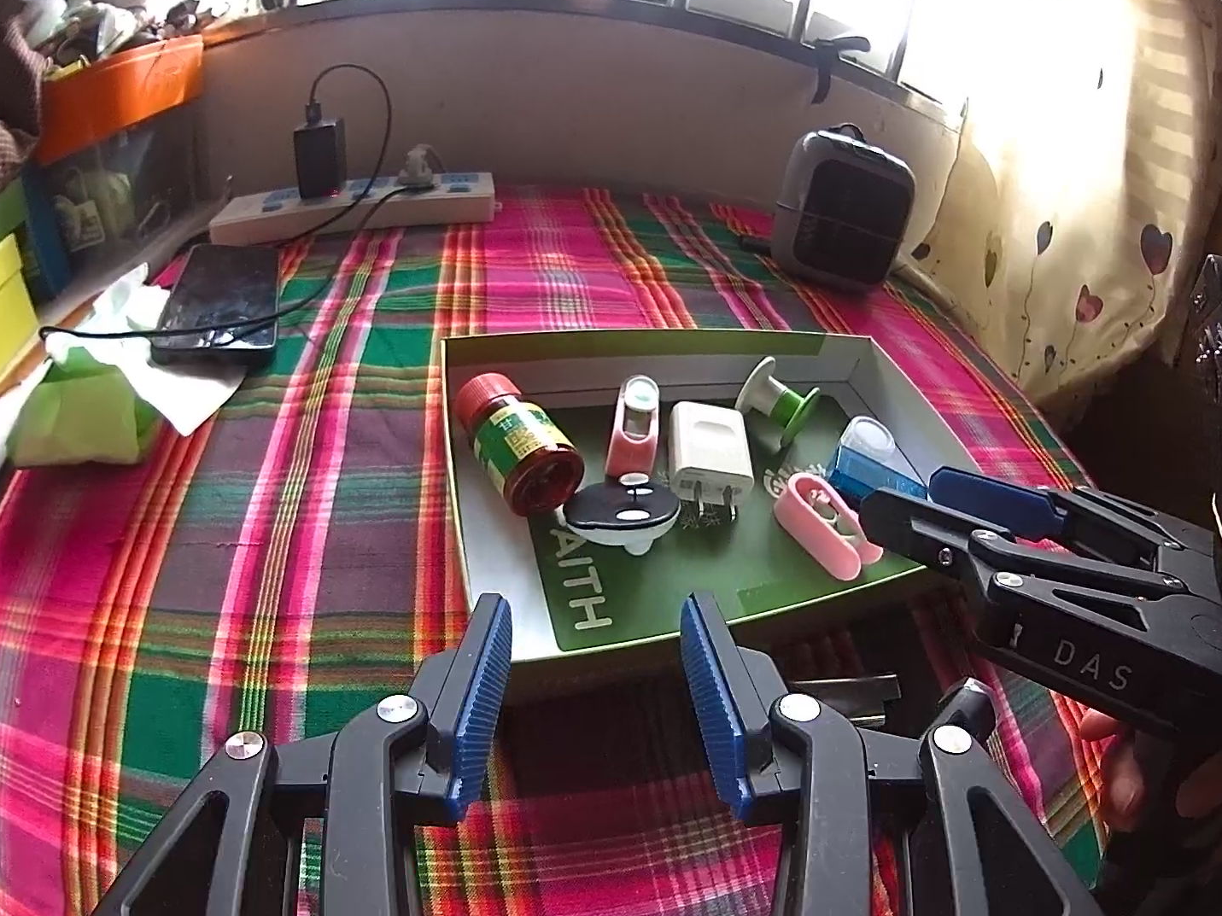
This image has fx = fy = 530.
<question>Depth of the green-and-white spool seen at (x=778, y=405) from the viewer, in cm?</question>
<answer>I'd estimate 23cm.</answer>
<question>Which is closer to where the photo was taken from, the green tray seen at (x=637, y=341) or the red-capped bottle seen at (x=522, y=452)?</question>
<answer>That would be the red-capped bottle.</answer>
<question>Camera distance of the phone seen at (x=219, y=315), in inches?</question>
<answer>9in.</answer>
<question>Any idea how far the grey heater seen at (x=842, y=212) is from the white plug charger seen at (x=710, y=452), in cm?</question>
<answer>About 30cm.</answer>
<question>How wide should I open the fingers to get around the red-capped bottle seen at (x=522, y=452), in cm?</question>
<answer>roughly 3cm</answer>
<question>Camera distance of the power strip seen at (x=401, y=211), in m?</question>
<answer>0.37m from the camera.</answer>
